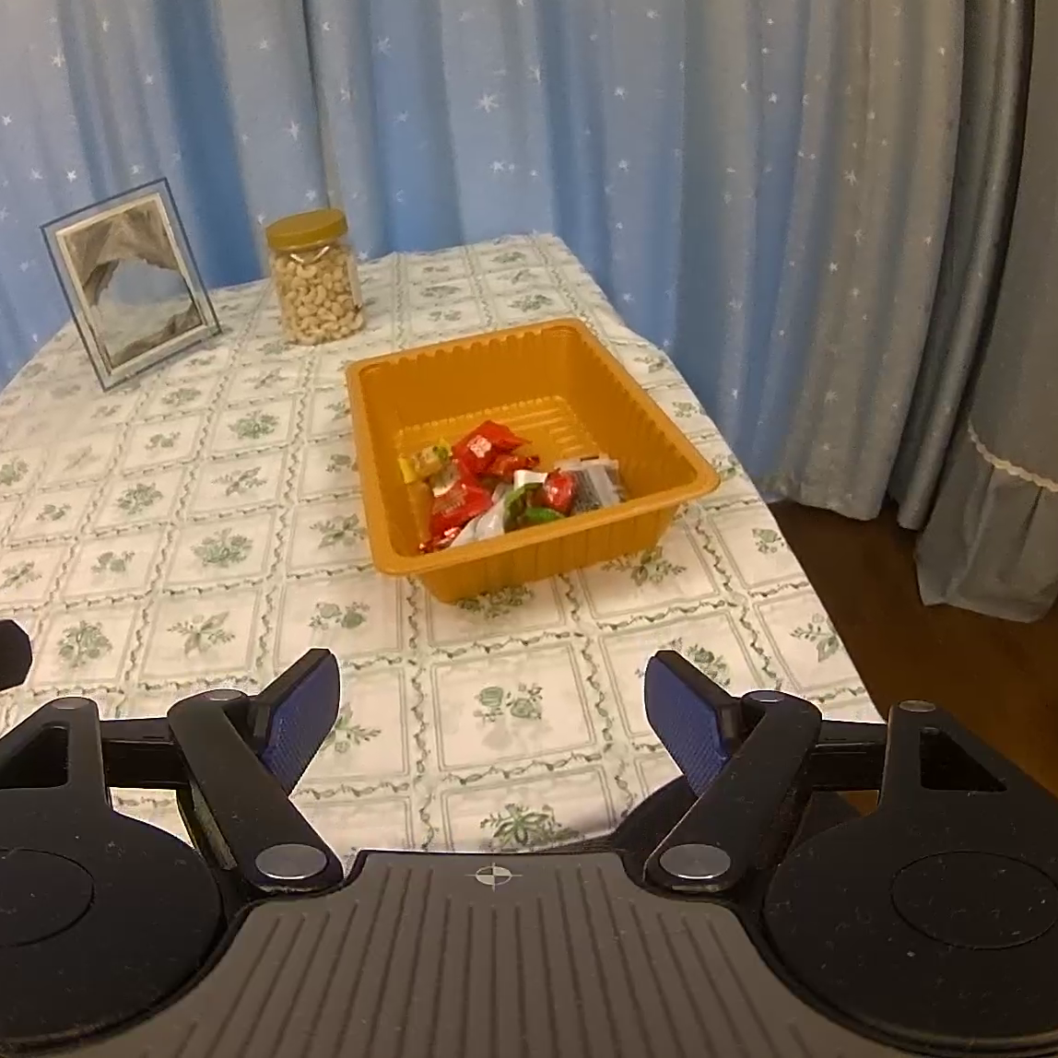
> Which is smaller in the real world: the orange tray near x=547, y=382 or the jar?
1: the jar 2: the orange tray
1
> From the camera's view, compared with the orange tray near x=547, y=382, is the jar right or left?
1: right 2: left
2
> On the screen, to get to the jar, which vertical direction does the red snack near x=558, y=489 need to take?
1: down 2: up
2
> Which horizontal direction does the jar take toward the red snack in this image, right or left?
1: left 2: right
2
> Look at the red snack. Is the jar closer to the camera than that, or farther?
1: farther 2: closer
1
